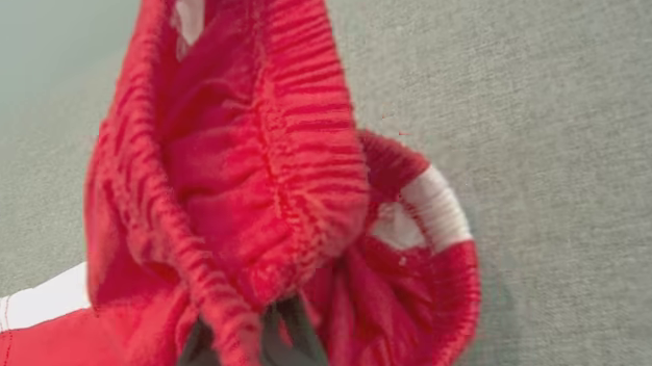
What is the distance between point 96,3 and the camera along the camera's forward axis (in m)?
0.647

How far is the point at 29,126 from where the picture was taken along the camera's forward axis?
0.409m

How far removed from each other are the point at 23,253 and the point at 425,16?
27.1 centimetres

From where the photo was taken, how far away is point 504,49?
222mm

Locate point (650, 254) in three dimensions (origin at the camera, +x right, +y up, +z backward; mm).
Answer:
(89, -20, -156)

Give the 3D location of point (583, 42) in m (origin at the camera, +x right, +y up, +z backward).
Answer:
(0.091, 0.050, -0.208)

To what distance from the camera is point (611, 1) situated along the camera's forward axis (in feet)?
0.698

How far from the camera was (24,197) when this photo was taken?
34.1 centimetres

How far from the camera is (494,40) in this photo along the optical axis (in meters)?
0.227

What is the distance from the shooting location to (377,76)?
0.805 ft

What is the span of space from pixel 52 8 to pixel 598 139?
68.4cm

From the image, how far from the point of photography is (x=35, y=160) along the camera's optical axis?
1.198 feet

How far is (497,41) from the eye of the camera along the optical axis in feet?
0.742

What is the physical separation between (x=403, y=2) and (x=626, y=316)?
0.577ft

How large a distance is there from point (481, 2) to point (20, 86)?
763 mm

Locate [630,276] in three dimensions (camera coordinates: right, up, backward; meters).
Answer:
(0.083, -0.026, -0.155)
